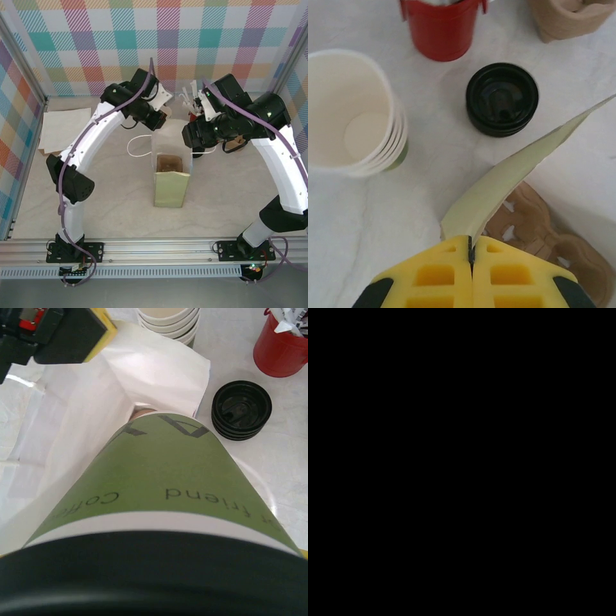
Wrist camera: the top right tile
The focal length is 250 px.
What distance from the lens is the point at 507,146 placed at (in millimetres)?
359

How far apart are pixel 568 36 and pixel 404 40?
0.231 metres

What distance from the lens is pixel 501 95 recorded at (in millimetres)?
325

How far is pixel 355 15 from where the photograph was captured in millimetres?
369

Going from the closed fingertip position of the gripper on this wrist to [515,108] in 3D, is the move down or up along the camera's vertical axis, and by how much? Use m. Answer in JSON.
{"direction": "up", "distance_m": 0.093}

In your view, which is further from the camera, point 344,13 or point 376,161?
point 344,13

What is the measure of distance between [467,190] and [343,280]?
19.3cm

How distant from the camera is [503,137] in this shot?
0.360 m

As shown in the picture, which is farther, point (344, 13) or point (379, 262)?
point (344, 13)

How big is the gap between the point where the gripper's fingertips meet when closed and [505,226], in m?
0.234

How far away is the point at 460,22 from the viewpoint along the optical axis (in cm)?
28.9

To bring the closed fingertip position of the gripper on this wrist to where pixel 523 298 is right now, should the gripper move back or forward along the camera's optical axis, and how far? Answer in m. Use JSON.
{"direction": "back", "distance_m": 0.037}

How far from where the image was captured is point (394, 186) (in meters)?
0.340

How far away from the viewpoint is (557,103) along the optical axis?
14.74 inches

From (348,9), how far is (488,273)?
0.425 metres

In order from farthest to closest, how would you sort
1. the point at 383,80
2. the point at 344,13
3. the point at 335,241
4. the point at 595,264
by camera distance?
1. the point at 344,13
2. the point at 335,241
3. the point at 595,264
4. the point at 383,80

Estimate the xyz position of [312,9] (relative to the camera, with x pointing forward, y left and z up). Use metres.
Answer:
(0.365, 0.214, 0.207)

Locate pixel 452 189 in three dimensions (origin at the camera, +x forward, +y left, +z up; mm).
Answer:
(345, 13, -49)

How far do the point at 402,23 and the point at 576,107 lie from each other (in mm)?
287

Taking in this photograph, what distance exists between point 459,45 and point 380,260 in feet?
0.996

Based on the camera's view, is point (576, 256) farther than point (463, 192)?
No

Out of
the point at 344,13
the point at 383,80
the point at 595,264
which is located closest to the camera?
the point at 383,80

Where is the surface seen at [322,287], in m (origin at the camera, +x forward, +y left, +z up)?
(0.316, 0.174, -0.167)

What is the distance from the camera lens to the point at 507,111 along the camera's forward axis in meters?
0.319

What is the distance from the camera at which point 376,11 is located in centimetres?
37.2

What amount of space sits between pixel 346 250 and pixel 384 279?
12.08 inches

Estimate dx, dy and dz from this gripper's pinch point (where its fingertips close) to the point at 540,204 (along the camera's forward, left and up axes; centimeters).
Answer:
(21.7, -9.4, -2.8)
